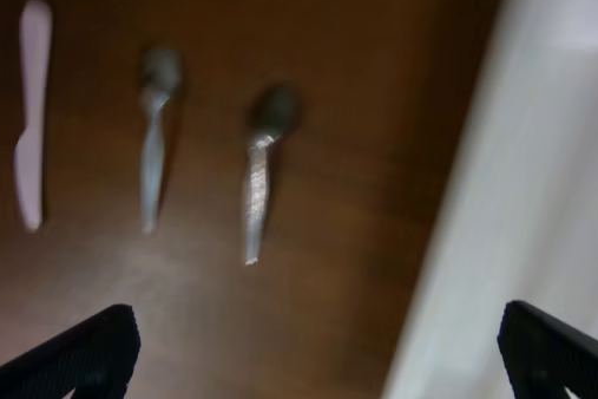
Before approaching the thin metal utensil at <277, 108>, how far must I move horizontally and vertically to be lined up?
A: 2.9cm to the right, then 0.8cm up
B: 2.9cm to the left, then 0.8cm up

B

how far ahead along the gripper direction is the thin metal utensil at <277, 108>
A: 17.8cm
B: 4.1cm
C: 37.2cm
D: 8.5cm

A

